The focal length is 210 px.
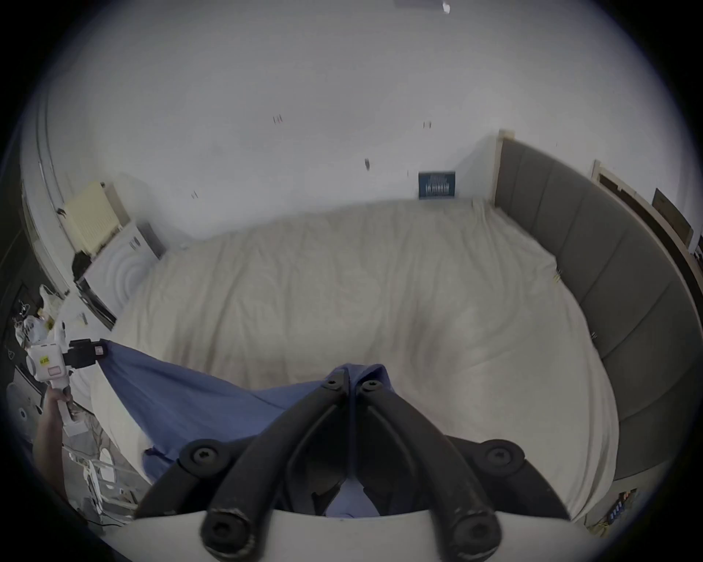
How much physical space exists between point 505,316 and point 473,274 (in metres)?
0.147

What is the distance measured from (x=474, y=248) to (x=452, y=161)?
49.6 centimetres

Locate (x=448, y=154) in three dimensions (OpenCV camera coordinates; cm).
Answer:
(43.3, -56.5, 75.0)

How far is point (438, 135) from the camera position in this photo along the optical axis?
697mm

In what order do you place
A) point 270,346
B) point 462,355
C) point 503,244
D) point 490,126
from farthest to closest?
point 490,126 > point 503,244 > point 270,346 > point 462,355

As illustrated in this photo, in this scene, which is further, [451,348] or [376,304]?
[376,304]

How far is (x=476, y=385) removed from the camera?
314mm

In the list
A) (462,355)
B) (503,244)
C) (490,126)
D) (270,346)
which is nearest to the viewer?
(462,355)

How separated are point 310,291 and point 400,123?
29.80 inches

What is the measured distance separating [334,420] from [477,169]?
1.091 m

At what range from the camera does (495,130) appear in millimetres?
615

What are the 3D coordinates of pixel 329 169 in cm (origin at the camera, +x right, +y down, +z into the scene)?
(-10.0, -50.7, 85.1)

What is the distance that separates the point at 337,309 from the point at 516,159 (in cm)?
82.6

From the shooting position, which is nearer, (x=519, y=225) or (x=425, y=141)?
(x=519, y=225)

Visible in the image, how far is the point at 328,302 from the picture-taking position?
528 millimetres

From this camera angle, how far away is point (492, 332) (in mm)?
371

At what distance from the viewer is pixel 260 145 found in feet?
2.504

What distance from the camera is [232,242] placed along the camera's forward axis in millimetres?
899

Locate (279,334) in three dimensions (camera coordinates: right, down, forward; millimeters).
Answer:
(-177, 131, 482)

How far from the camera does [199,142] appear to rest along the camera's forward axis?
2.332 feet

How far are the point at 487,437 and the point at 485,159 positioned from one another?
1043mm

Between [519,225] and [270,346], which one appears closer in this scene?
[270,346]

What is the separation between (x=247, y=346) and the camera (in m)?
0.468
